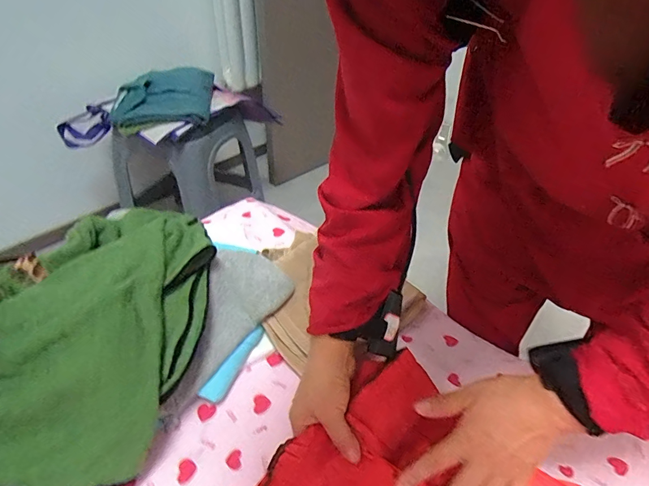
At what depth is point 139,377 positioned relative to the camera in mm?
379

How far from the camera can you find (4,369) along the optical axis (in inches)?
13.73

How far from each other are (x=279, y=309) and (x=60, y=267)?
9.59 inches

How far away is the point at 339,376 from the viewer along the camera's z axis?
396mm

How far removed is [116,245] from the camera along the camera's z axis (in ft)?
1.46

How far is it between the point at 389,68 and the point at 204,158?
864 millimetres

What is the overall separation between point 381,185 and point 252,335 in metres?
0.27

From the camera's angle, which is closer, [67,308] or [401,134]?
[401,134]

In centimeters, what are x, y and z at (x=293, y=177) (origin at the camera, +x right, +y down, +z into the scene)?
(-13.0, -27.5, 166.5)

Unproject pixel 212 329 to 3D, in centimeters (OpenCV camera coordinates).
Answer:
(-13.2, 10.3, 46.9)

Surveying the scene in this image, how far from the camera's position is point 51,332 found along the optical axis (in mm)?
358

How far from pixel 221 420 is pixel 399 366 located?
211mm

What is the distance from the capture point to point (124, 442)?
0.37m

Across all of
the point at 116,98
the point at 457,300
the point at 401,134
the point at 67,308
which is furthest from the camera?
the point at 116,98

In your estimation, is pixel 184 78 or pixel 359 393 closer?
pixel 359 393

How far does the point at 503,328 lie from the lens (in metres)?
0.54

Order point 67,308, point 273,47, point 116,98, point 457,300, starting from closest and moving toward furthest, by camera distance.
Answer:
1. point 67,308
2. point 457,300
3. point 116,98
4. point 273,47

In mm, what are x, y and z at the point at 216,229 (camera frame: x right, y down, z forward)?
(-184, -24, 675)

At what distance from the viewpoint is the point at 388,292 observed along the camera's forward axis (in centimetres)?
40.9

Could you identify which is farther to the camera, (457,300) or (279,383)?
(457,300)

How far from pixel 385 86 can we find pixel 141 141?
2.927 ft

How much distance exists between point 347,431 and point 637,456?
32.1cm

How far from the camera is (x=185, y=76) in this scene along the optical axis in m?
1.12
